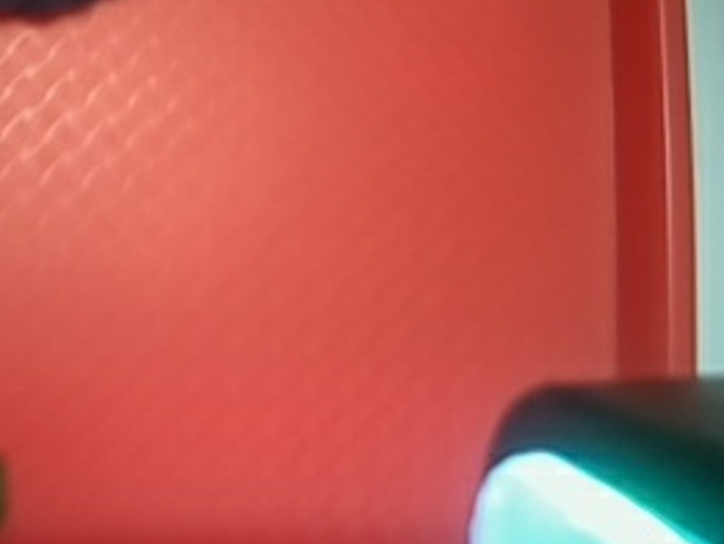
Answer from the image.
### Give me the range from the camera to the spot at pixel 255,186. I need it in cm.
26.2 cm

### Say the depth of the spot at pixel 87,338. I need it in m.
0.241 m

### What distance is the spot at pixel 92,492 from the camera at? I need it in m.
0.241 m

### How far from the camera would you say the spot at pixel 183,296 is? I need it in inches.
9.9 in

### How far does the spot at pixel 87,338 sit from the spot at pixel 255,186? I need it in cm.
6.5 cm

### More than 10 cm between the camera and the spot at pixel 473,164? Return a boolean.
true

